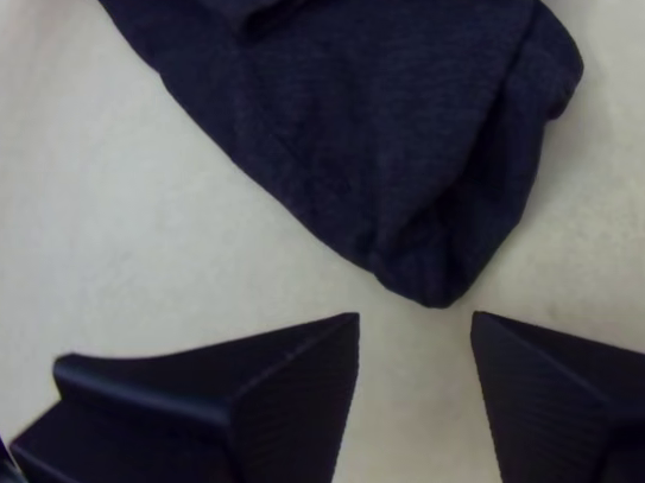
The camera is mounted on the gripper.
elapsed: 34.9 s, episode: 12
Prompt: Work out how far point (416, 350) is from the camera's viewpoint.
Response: 14.0 cm

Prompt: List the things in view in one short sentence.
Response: There is a dark navy cloth, a pale surface and two black gripper fingers.

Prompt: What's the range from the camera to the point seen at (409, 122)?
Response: 12.3 cm

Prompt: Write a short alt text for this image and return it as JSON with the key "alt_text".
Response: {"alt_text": "Dark navy fabric on a pale surface, seen from above a pair of black gripper fingers"}

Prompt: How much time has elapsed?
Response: 34.9 s

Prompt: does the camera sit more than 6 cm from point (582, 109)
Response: yep

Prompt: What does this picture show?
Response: A crumpled piece of dark navy fabric lies on a pale surface, with two black gripper fingers in the foreground.

